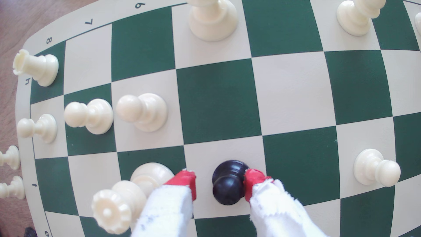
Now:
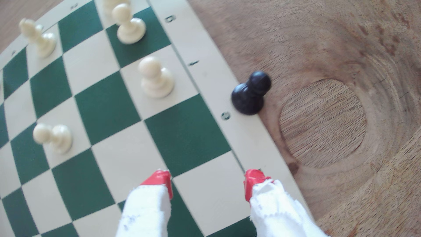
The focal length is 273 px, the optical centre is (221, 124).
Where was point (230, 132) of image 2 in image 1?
out of view
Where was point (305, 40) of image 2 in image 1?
out of view
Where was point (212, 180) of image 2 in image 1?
out of view
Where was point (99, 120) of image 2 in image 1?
[409, 158]
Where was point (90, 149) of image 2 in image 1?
[394, 184]
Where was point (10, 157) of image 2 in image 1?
[257, 160]
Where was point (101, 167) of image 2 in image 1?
[395, 205]
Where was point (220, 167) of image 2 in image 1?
out of view
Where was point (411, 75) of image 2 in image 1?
out of view
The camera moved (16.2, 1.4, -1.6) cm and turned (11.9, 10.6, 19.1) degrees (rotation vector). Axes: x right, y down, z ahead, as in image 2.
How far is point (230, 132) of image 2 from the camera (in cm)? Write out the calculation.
Same point in image 1: out of view, so can't triangulate
Depth ≈ 14.9 cm
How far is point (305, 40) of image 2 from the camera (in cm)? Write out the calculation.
Same point in image 1: out of view, so can't triangulate
Depth ≈ 16.6 cm
